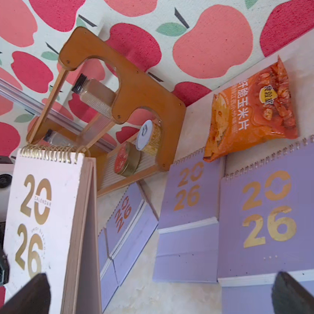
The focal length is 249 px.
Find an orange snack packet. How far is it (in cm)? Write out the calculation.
Pixel: (252, 111)
Edge pixels: (210, 119), (291, 98)
Size in the image = sqrt((291 - 210)**2 + (119 - 98)**2) = 84 px
Actual size ~ 12.6 cm
Depth = focal length * actual size / size in the image = 249 * 12.6 / 84 = 37.4 cm
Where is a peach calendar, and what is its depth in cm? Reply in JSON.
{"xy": [48, 215], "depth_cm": 19.7}
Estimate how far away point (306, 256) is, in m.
0.241
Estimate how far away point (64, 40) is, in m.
0.655
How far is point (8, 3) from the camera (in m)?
0.620
